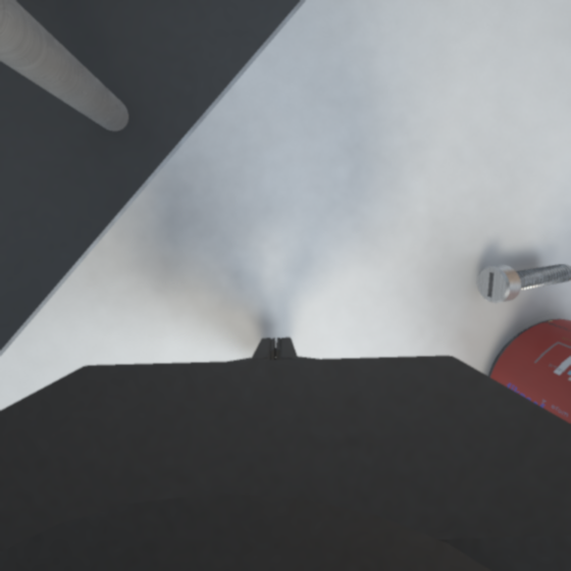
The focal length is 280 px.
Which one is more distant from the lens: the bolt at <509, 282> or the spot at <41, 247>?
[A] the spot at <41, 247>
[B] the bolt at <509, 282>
[A]
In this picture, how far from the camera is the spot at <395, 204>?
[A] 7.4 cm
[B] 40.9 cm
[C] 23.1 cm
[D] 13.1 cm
[D]
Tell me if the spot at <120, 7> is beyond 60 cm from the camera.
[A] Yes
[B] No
[A]
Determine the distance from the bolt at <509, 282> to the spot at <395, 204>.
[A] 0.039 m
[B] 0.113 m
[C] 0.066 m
[C]
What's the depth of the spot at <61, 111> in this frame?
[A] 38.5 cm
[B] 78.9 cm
[B]
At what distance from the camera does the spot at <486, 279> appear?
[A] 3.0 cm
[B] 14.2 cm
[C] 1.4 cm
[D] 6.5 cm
[B]
